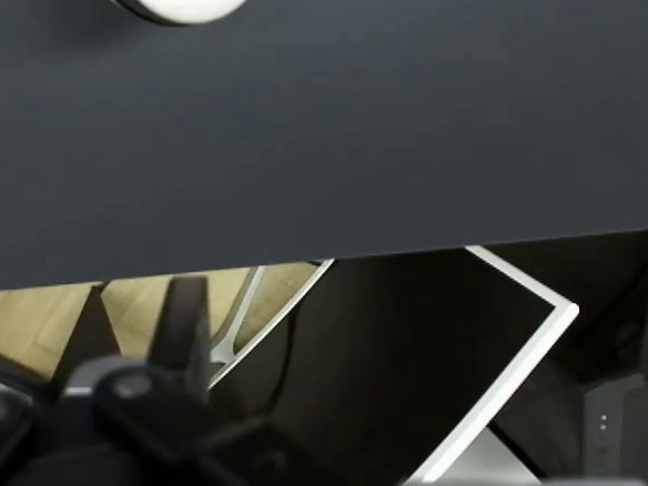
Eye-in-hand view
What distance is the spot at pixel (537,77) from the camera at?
48.2 centimetres.
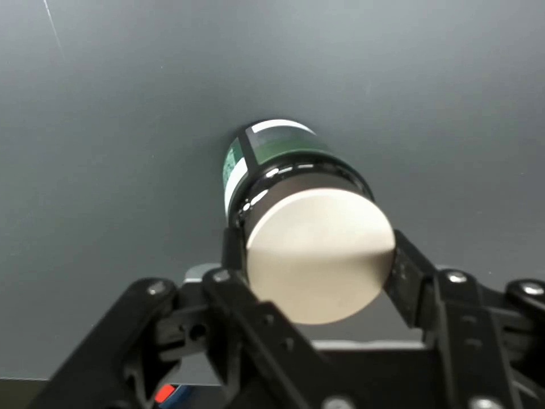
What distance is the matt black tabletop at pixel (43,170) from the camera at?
23.9 centimetres.
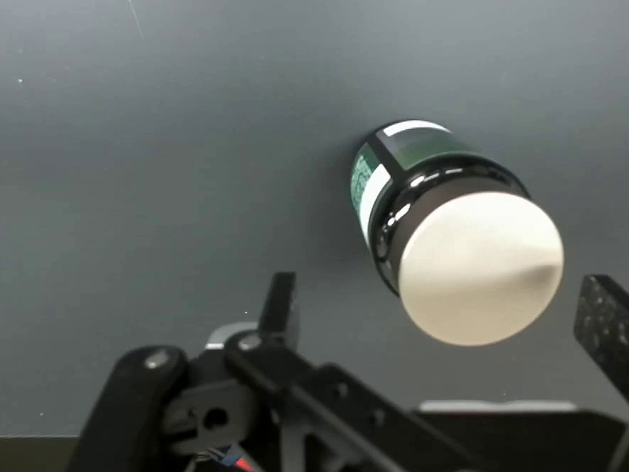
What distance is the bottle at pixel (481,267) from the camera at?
16.2 centimetres.
